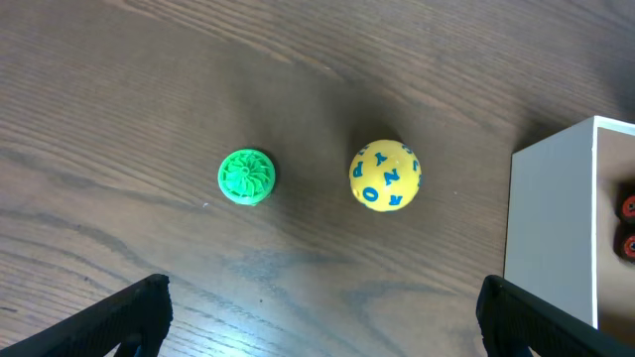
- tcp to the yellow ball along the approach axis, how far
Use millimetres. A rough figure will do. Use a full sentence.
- Counting only the direction the gripper points, the yellow ball is ahead of the jaw tips by 171mm.
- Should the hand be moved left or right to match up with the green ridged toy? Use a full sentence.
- Relative to the end effector, the green ridged toy falls on the left.
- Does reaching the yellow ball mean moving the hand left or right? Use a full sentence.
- The yellow ball is positioned to the gripper's right.
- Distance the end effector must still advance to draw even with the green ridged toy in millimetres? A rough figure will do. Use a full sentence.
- In the pointing direction, the distance still to close between the jaws and the green ridged toy is 196mm.
